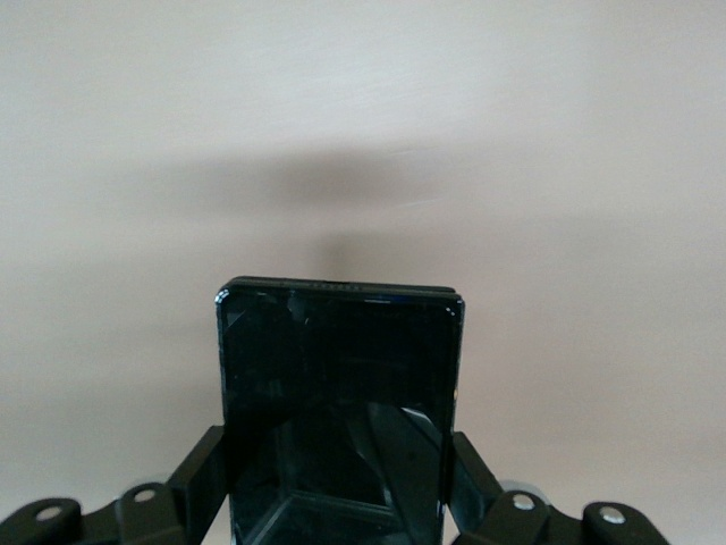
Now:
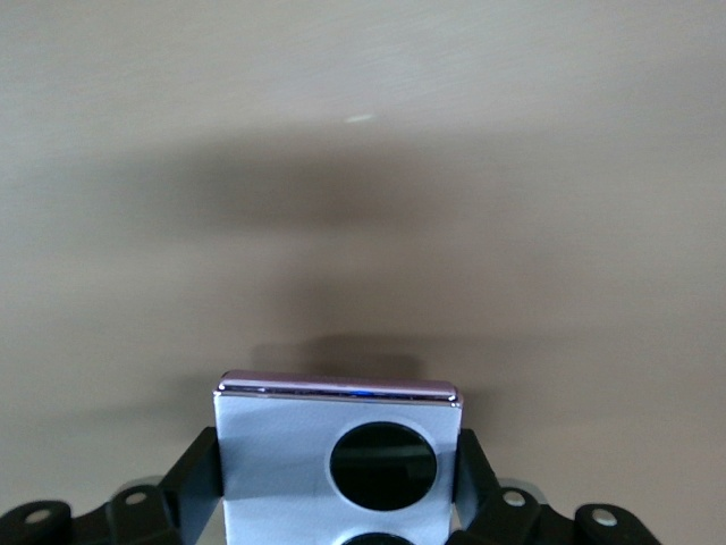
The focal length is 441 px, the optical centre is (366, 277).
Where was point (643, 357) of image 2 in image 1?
[143, 395]
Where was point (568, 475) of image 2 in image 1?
[123, 462]
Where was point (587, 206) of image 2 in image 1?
[81, 314]
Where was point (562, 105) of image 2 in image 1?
[51, 265]
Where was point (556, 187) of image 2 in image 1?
[61, 305]
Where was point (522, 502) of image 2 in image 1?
on the gripper
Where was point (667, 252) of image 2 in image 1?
[135, 340]
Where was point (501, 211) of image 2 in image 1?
[34, 315]
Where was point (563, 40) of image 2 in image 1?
[42, 235]
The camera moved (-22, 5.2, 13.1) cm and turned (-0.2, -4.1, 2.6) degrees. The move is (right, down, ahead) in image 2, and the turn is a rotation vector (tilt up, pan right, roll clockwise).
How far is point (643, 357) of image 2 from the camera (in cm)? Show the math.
Match in image 1: (143, 395)
Lens distortion: small
With the camera's turn undone = (143, 395) rotated by (0.2, 4.1, -2.6) degrees = (187, 399)
Shift in x = 187 - 643 = -456 px
Pixels from centre = 187 - 366 = -179 px
Depth = (focal length × move right - pixels from centre × move ahead) / shift = (441 × (-22) - (-179) × 13.1) / (-456) = (-9702 - (-2344.9)) / (-456) = -7357.1 / (-456) = 16.1 cm
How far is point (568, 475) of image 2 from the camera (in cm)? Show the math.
Match in image 1: (123, 462)
Lens distortion: small
With the camera's turn undone = (123, 462) rotated by (0.2, 4.1, -2.6) degrees = (171, 464)
Shift in x = 171 - 568 = -397 px
Pixels from centre = 171 - 366 = -195 px
Depth = (focal length × move right - pixels from centre × move ahead) / shift = (441 × (-22) - (-195) × 13.1) / (-397) = (-9702 - (-2554.5)) / (-397) = -7147.5 / (-397) = 18.0 cm
